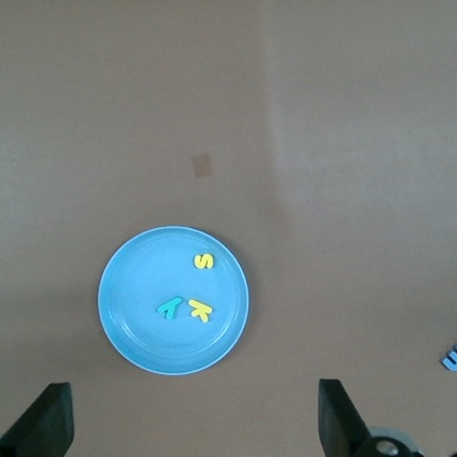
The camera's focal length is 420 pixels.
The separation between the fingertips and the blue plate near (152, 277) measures 410 millimetres.
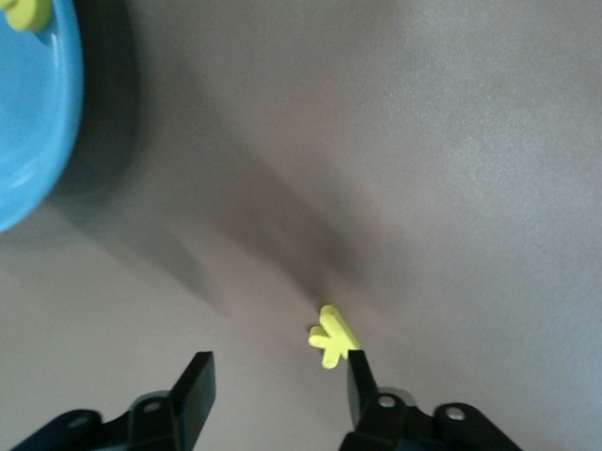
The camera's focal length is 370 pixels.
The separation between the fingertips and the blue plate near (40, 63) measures 166 millimetres.
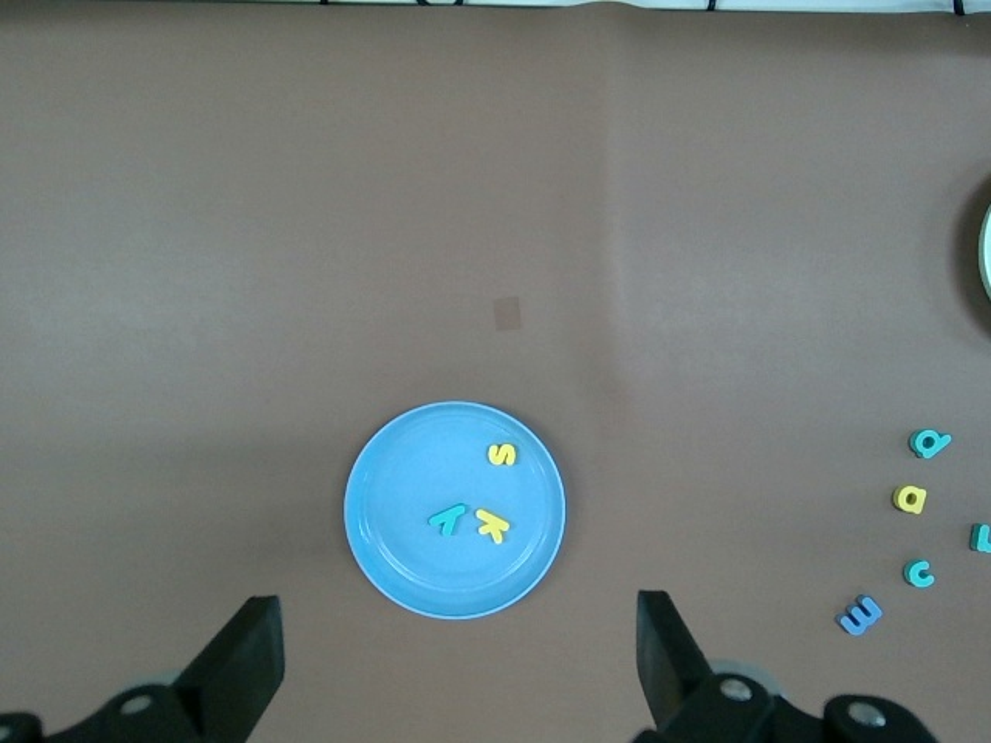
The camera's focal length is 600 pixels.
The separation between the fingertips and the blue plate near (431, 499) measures 399 millimetres.
